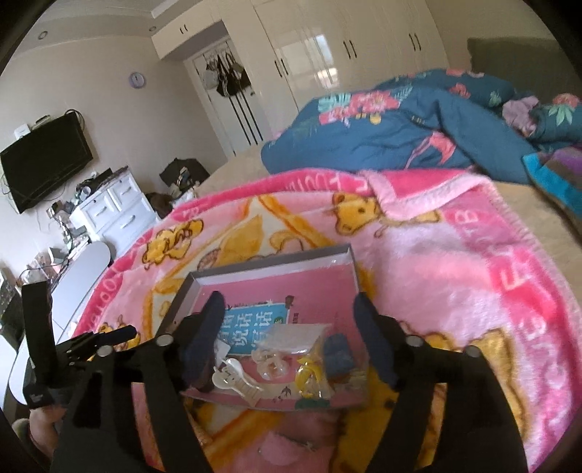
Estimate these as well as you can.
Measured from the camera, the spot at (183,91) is 238 centimetres away.
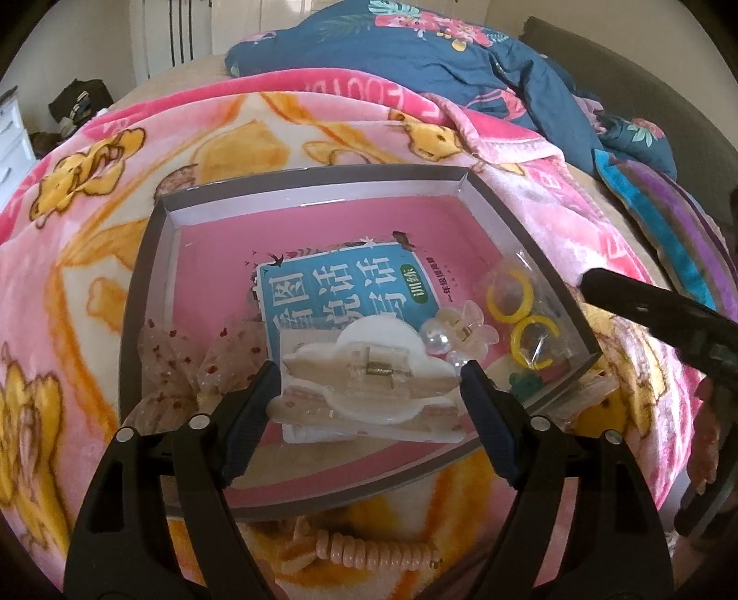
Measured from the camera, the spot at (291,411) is 9 centimetres away.
